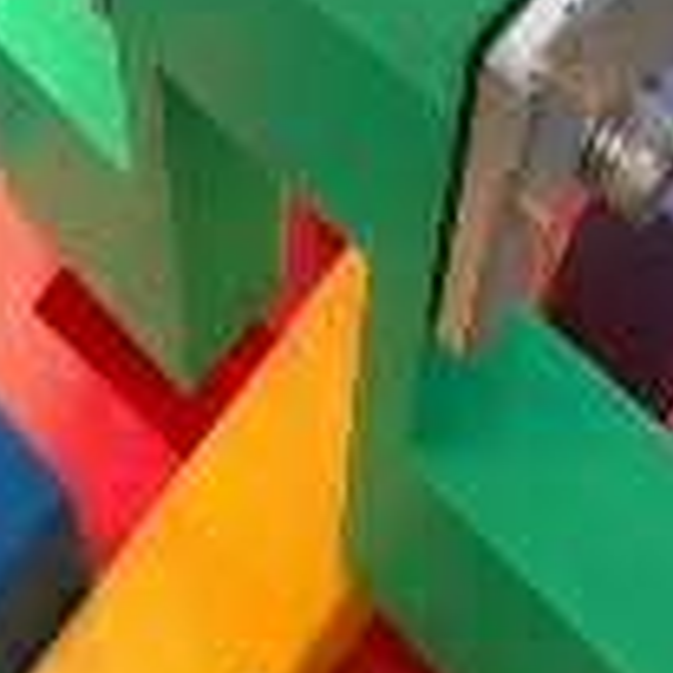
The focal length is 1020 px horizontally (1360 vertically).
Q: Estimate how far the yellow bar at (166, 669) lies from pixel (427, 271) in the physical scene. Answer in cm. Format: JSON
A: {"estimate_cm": 8.5}
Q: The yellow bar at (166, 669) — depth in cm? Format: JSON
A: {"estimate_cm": 18.3}
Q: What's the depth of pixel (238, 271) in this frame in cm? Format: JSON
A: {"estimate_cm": 20.3}
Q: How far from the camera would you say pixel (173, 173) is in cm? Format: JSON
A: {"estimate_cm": 17.0}
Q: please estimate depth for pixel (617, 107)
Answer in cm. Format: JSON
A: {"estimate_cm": 10.9}
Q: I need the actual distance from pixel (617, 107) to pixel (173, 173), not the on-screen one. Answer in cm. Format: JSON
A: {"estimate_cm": 8.3}
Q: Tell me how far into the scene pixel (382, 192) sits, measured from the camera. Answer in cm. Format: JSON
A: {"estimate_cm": 12.9}
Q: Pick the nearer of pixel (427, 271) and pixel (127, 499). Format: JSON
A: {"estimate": "pixel (427, 271)"}
